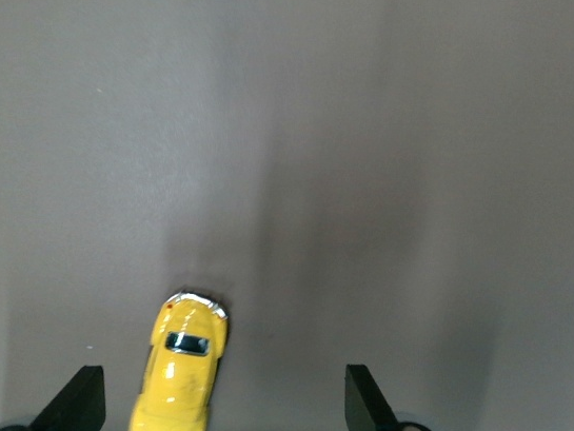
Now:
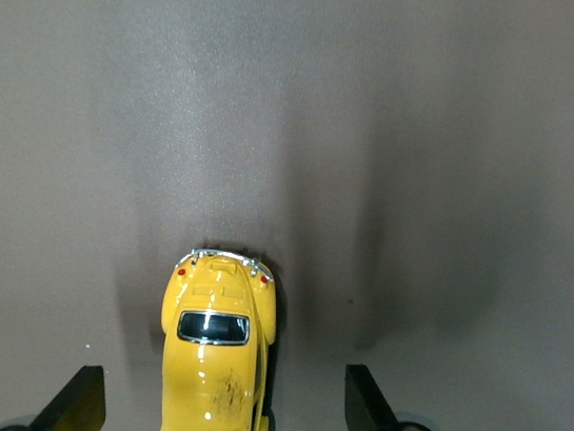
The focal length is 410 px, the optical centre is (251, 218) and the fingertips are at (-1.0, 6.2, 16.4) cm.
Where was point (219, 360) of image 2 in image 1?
[186, 365]
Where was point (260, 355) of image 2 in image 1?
[212, 364]
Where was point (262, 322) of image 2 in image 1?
[217, 344]
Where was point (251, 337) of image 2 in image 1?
[209, 352]
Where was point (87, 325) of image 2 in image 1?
[92, 332]
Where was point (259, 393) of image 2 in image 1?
[210, 386]
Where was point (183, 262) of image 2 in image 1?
[171, 300]
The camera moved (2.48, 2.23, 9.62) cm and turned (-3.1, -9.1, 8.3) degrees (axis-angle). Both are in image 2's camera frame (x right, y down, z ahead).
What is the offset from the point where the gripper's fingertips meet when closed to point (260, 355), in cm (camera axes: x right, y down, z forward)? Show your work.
Same point in image 1: (212, 364)
Lens distortion: small
Without the rotation = (212, 364) rotated by (3.1, 9.1, -8.3) degrees = (297, 339)
Shift in x = 297 - 260 = 37 px
Pixels from centre = 297 - 251 = 46 px
Depth = (focal length * move right - pixels from centre * move ahead) / shift = (410 * 2.48 - 46 * 9.62) / 37 = (1016.8 - 442.52) / 37 = 574.28 / 37 = 15.5 cm
Right of the camera = (x - centre x) * depth / focal length = (260 - 251) * 15.5 / 410 = 0.3 cm
Down from the camera = (y - centre y) * depth / focal length = (355 - 218) * 15.5 / 410 = 5.2 cm
From the fingertips = (right, down, depth) - fingertips = (0.3, 5.2, 15.5) - (-1.0, 6.2, 16.4) = (1.3, -1.0, -0.9) cm
Between the fingers? maybe
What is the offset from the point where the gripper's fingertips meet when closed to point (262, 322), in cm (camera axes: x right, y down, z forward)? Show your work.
Same point in image 1: (217, 344)
Lens distortion: small
Without the rotation = (217, 344) rotated by (3.1, 9.1, -8.3) degrees = (299, 319)
Shift in x = 299 - 262 = 37 px
Pixels from centre = 299 - 251 = 48 px
Depth = (focal length * move right - pixels from centre * move ahead) / shift = (410 * 2.48 - 48 * 9.62) / 37 = (1016.8 - 461.76) / 37 = 555.04 / 37 = 15.0 cm
Right of the camera = (x - centre x) * depth / focal length = (262 - 251) * 15.0 / 410 = 0.4 cm
Down from the camera = (y - centre y) * depth / focal length = (322 - 218) * 15.0 / 410 = 3.8 cm
From the fingertips = (right, down, depth) - fingertips = (0.4, 3.8, 15.0) - (-1.0, 6.2, 16.4) = (1.4, -2.4, -1.4) cm
Between the fingers? no
